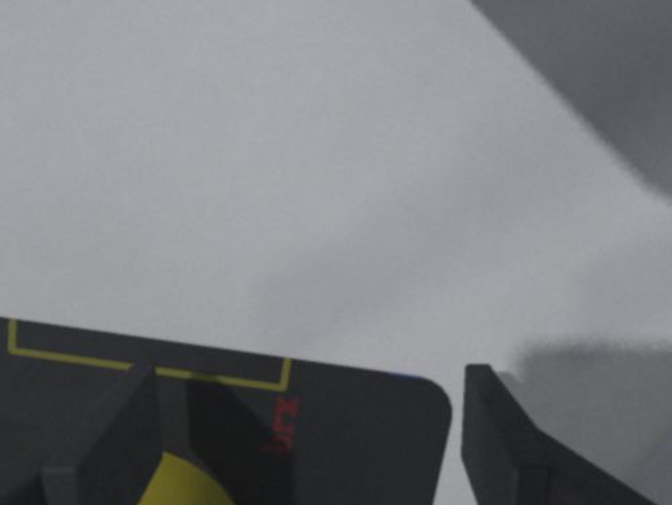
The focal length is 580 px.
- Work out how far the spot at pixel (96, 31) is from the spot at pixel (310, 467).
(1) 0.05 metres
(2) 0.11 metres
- 2
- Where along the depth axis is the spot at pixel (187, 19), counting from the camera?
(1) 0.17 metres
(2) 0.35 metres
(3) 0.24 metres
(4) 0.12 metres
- 4
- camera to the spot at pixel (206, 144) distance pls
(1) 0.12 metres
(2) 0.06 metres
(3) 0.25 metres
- 1
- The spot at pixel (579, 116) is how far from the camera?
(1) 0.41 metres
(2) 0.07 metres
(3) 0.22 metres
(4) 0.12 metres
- 4
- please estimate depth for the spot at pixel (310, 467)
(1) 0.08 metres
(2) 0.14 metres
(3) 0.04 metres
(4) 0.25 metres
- 2
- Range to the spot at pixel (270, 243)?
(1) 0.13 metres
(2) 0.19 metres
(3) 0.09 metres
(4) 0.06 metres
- 1
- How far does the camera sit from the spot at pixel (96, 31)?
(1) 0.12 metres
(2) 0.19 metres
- 1
